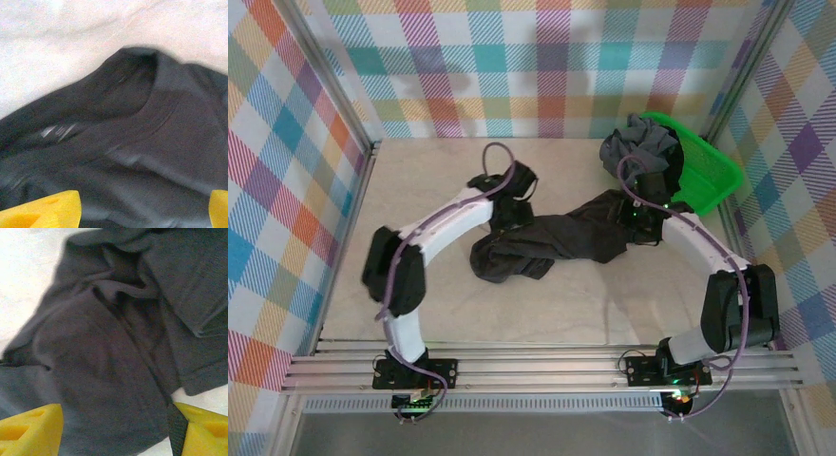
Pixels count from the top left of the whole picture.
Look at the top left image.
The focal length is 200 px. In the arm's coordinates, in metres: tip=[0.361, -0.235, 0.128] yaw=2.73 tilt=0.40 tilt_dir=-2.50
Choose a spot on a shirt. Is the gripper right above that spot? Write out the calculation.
Shirt: at (187, 134)
Where the gripper would land: (122, 151)
Gap right in the image ~ 0.063 m
Gap up in the image ~ 0.013 m
Image right, in the arm's axes = (cos(yaw), sin(yaw)) = (cos(2.73), sin(2.73)) = (-0.916, 0.400)
Image up, in the arm's axes = (-sin(yaw), cos(yaw)) = (-0.400, -0.916)
Move = gap right * image right + gap up * image up = 0.063 * (-0.916, 0.400) + 0.013 * (-0.400, -0.916) = (-0.063, 0.013) m
Goal = tip + move = (0.361, -0.235) + (-0.063, 0.013) = (0.298, -0.222) m
Distance to move = sqrt((-0.063)**2 + 0.013**2) = 0.064 m
Lined up (within 0.02 m)? 0.064 >= 0.02, so no
